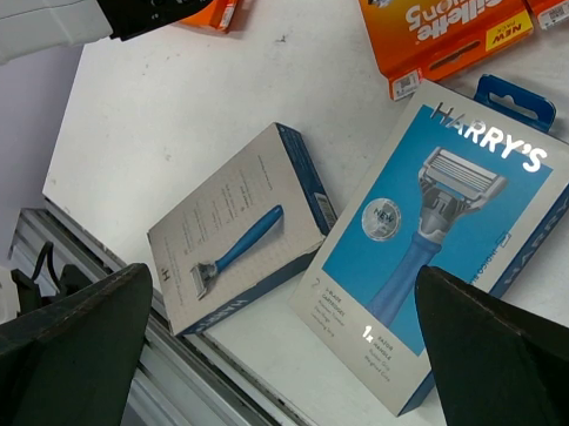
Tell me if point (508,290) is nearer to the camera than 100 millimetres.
No

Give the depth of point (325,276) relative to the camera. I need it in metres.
Looks like 0.33 metres.

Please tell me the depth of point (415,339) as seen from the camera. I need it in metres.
Somewhere near 0.28 metres.

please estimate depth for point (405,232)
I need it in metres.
Roughly 0.30 metres.

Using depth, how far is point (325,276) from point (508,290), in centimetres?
Estimated: 12 centimetres.

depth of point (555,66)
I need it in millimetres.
Depth: 284 millimetres.

